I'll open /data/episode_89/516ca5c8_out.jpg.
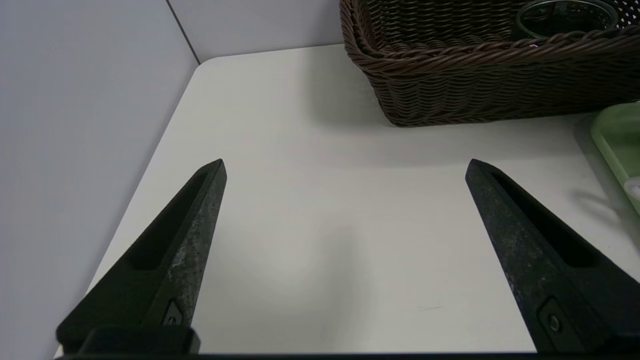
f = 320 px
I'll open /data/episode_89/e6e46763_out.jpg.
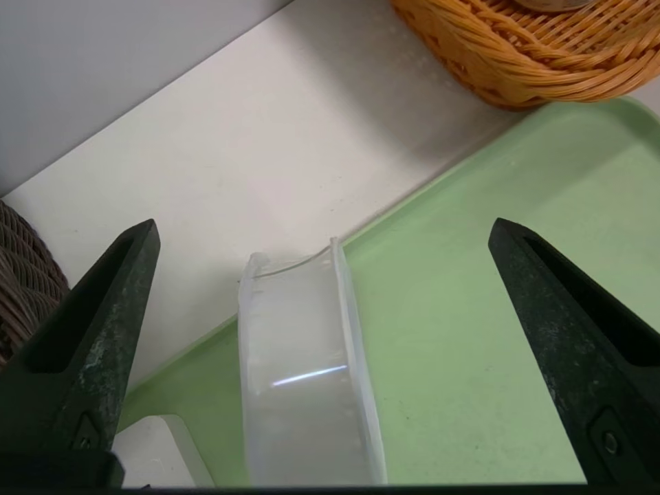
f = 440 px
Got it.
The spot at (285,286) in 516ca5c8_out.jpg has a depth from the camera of 244mm.
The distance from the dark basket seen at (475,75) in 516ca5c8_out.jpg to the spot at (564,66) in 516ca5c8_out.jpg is 60mm.
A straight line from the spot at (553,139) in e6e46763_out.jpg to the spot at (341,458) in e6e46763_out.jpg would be 206mm long.
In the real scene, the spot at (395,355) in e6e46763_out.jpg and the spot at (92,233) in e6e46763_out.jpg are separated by 200mm, point to point.
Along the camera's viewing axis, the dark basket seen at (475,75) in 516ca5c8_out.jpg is 241mm out.
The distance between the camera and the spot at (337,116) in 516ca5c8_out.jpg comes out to 345mm.
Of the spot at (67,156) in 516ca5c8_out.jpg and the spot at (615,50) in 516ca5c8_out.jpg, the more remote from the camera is the spot at (67,156) in 516ca5c8_out.jpg.
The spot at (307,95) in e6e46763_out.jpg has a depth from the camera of 283mm.
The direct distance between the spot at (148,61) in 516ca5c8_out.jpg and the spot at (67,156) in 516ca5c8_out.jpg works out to 153mm.
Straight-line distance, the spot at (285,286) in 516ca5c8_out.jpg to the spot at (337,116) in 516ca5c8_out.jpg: 185mm.
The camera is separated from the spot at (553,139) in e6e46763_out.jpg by 256mm.
